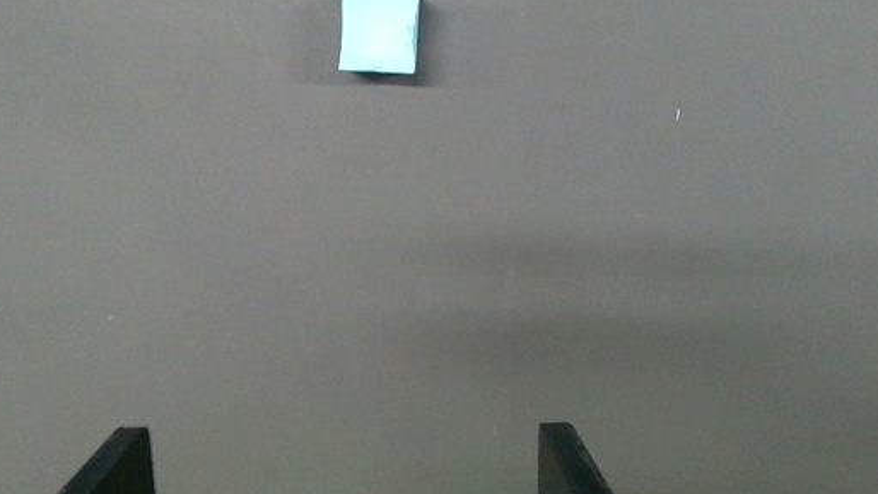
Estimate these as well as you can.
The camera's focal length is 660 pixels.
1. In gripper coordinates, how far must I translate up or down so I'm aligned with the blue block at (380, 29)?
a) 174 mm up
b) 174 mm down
a)
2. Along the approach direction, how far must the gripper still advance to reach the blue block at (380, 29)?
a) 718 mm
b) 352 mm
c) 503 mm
b)
